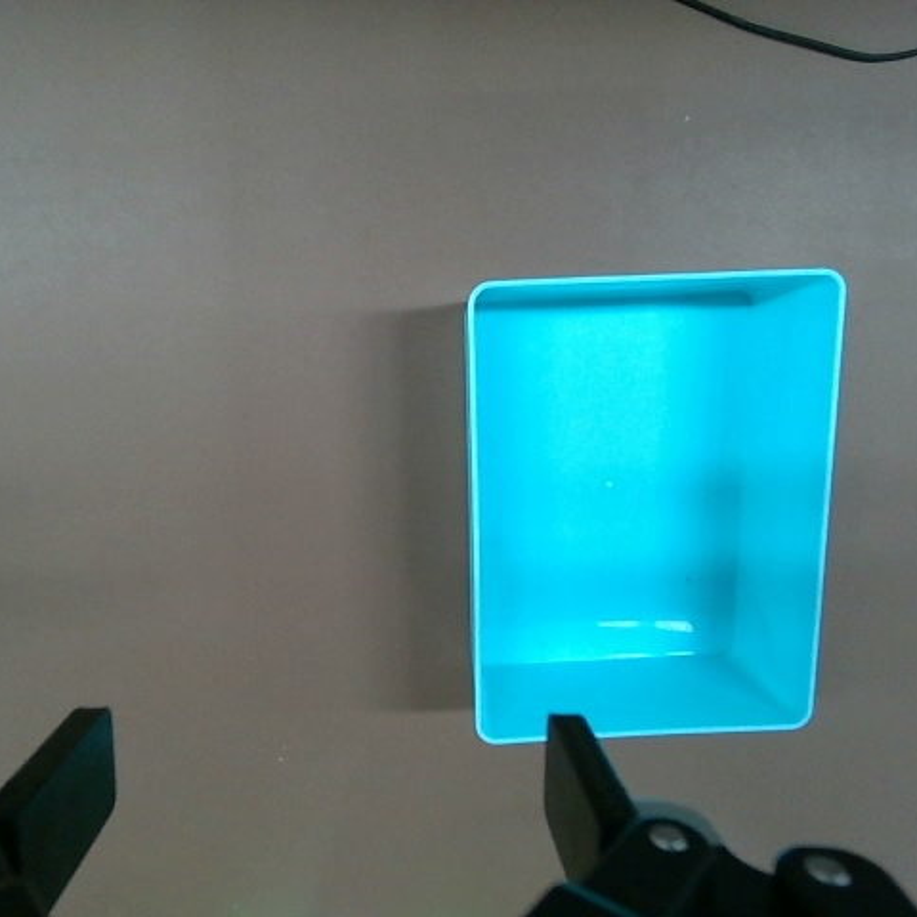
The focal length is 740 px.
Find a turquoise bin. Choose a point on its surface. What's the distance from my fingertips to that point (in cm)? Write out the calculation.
Where the fingertips would meet: at (335, 730), depth ~ 16.4 cm
Turquoise bin: at (629, 478), depth ~ 59.6 cm
Forward = object depth - fingertip depth = 59.6 - 16.4 = 43.2 cm
Right of the fingertips ~ 20.8 cm
Down from the fingertips ~ -4.6 cm
Straight-line distance = sqrt(forward**2 + right**2 + down**2) = sqrt(43.2**2 + 20.8**2 + (-4.6)**2) = 48.2 cm
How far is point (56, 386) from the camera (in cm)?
57.4
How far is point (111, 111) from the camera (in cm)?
53.6
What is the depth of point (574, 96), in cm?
53.8
